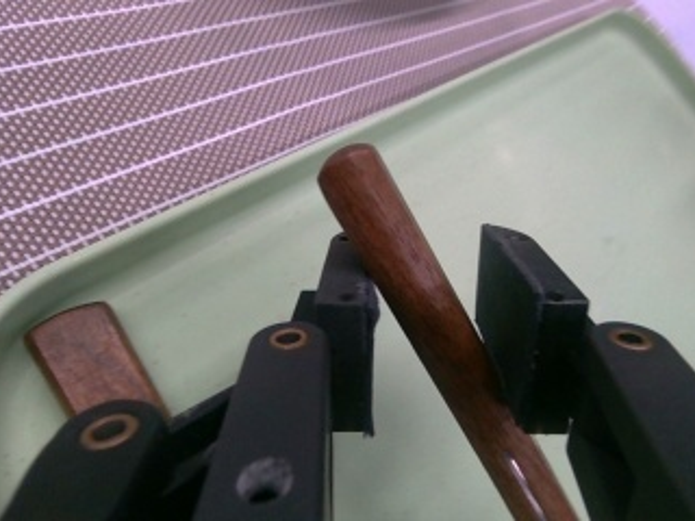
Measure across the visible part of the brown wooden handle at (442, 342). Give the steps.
Actual span ≈ 1.1 cm
Opposite edges: (420, 355), (473, 326)
Apparent span = √((473 − 420)² + (355 − 326)²) = 60 px
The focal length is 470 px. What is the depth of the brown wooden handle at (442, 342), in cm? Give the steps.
Distance = focal length × actual span ÷ apparent span = 470 × 1.1 ÷ 60 = 8.6 cm
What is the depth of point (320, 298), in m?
0.077
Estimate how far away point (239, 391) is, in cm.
6.1
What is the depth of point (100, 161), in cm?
12.4
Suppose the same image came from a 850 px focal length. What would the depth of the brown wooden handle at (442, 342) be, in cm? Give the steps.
Distance = focal length × actual span ÷ apparent span = 850 × 1.1 ÷ 60 = 15.6 cm
